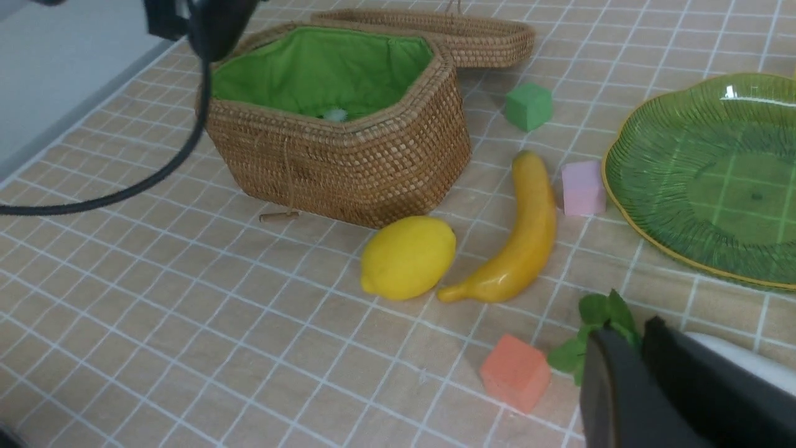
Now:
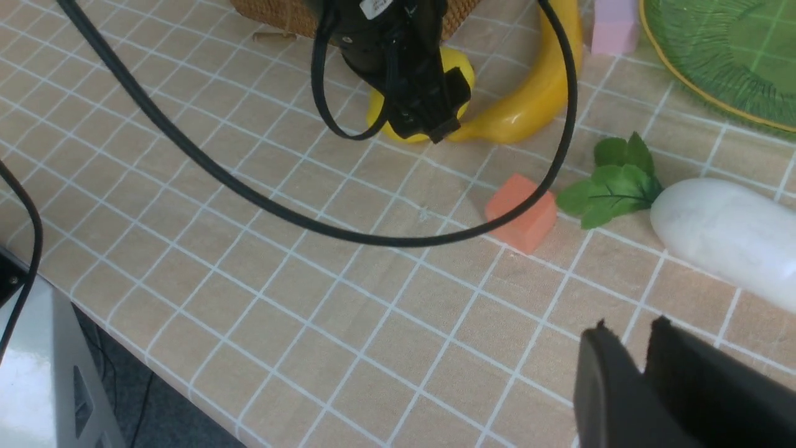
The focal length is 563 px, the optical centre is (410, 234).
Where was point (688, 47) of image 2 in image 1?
[652, 205]
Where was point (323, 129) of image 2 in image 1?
[324, 296]
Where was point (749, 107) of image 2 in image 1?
[716, 258]
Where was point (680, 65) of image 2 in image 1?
[646, 222]
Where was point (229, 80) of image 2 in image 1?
[237, 255]
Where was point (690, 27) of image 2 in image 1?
[651, 187]
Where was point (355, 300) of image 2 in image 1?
out of view
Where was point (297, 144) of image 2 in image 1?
[299, 312]
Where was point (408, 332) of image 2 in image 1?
out of view
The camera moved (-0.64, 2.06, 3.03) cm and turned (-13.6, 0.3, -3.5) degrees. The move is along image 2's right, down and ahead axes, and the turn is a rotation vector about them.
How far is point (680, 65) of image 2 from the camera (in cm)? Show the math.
In image 1: (646, 222)
Lens distortion: small
With the camera's turn undone = (646, 222) rotated by (13.6, -0.3, 3.5) degrees = (654, 100)
Parallax in y = 100 − 65 = 35 px
Pixels from centre = 100 − 234 = -134 px
Depth = (focal length × move down − pixels from centre × move ahead) / parallax = (563 × 2.06 − (-134) × 3.03) / 35 = (1159.78 − (-406.02)) / 35 = 1565.8 / 35 = 44.7 cm
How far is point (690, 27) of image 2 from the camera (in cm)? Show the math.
In image 1: (651, 187)
Lens distortion: small
With the camera's turn undone = (651, 187) rotated by (13.6, -0.3, 3.5) degrees = (665, 63)
Parallax in y = 63 − 27 = 36 px
Pixels from centre = 63 − 234 = -171 px
Depth = (focal length × move down − pixels from centre × move ahead) / parallax = (563 × 2.06 − (-171) × 3.03) / 36 = (1159.78 − (-518.13)) / 36 = 1677.91 / 36 = 46.6 cm
